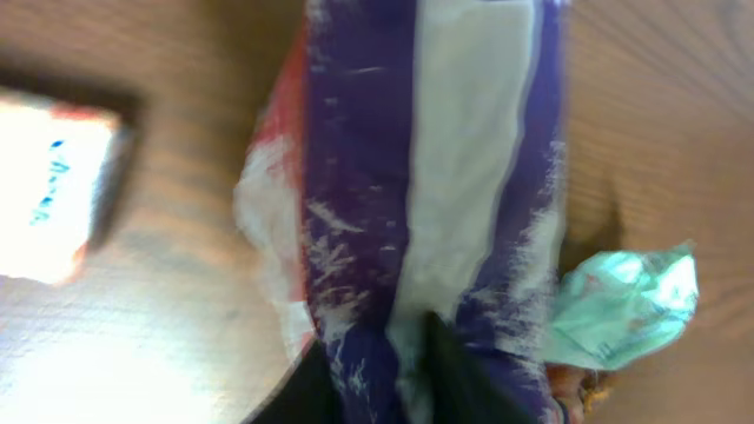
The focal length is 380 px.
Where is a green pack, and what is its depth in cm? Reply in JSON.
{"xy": [624, 307], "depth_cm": 20.2}
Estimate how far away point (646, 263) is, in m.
0.22
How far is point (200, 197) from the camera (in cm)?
16.2
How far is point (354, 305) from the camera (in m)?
0.08
